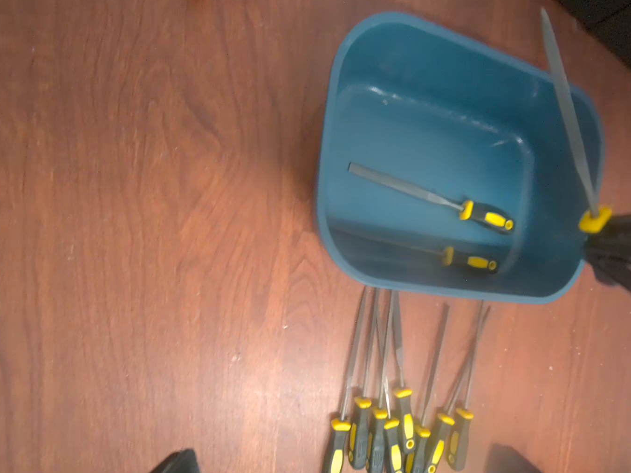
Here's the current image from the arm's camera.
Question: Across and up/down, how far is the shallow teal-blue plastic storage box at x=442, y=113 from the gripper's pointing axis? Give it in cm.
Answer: 9.0 centimeters to the right and 8.5 centimeters up

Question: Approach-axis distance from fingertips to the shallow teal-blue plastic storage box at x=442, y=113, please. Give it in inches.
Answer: About 10.2 inches

